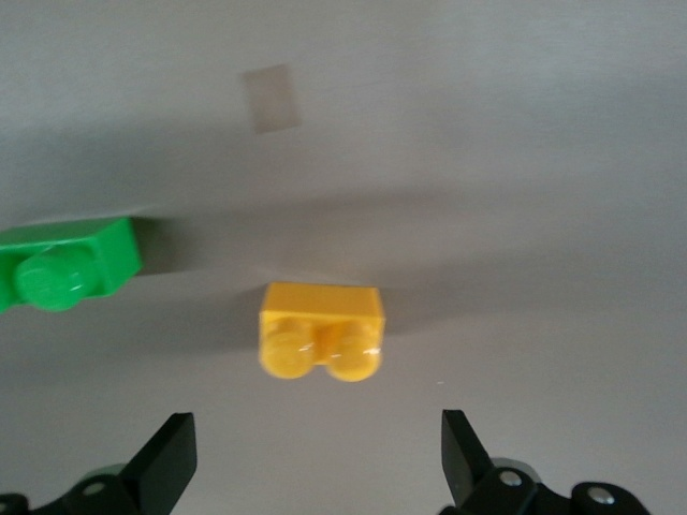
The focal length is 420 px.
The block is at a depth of 22 cm.
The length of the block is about 6 cm.
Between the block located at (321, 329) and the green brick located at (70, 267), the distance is 12 cm.
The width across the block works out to 4 cm.
